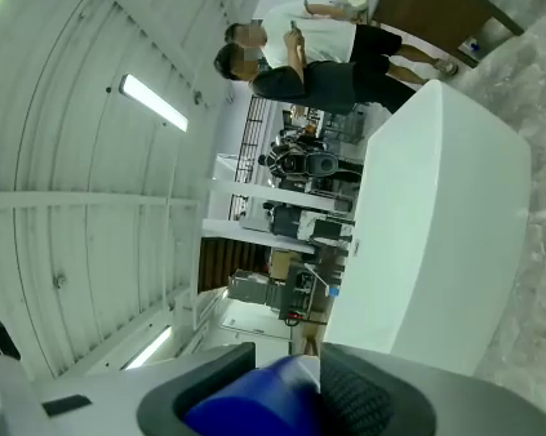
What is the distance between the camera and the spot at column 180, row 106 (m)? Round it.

~2.7 meters

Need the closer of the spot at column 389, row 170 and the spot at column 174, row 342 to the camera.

the spot at column 389, row 170

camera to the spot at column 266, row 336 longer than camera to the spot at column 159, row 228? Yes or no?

yes

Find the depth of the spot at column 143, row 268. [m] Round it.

~2.4 meters

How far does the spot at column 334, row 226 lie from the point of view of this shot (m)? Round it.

~2.8 meters

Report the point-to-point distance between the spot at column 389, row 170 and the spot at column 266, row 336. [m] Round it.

~4.8 meters

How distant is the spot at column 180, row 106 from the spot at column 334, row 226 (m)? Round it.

~2.9 meters

